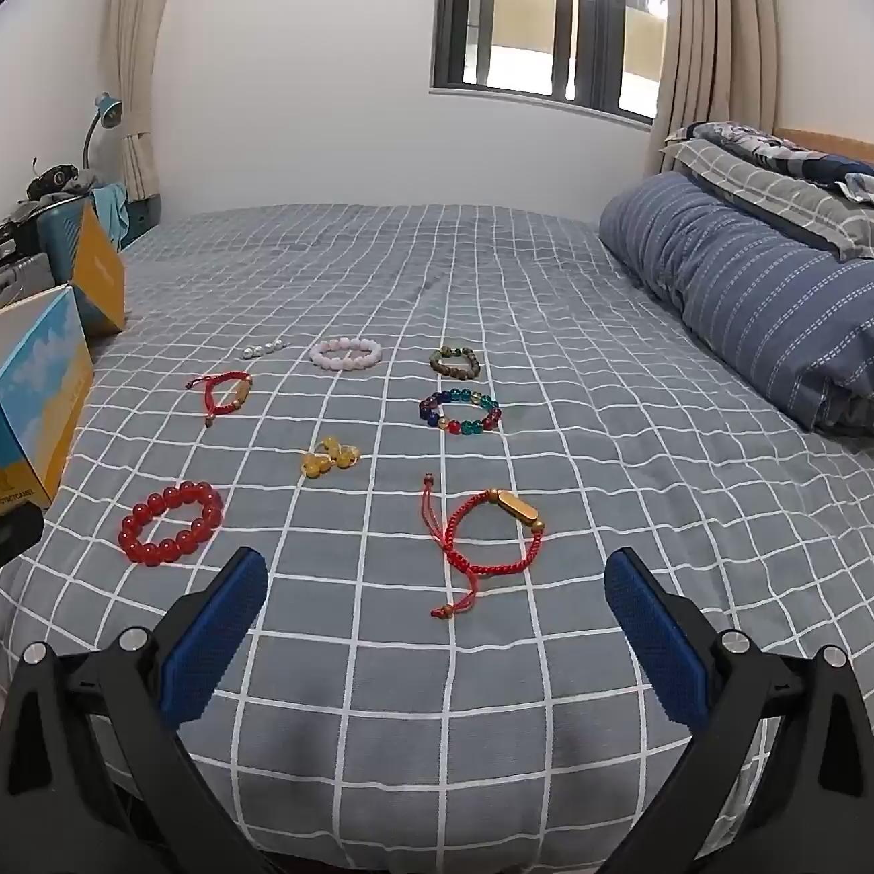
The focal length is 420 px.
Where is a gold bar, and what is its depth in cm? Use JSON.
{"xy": [509, 499], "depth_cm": 27.1}
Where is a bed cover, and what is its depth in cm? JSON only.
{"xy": [363, 733], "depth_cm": 14.9}
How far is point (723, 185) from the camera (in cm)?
54.3
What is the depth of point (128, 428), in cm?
30.1
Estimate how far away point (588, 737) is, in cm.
14.8
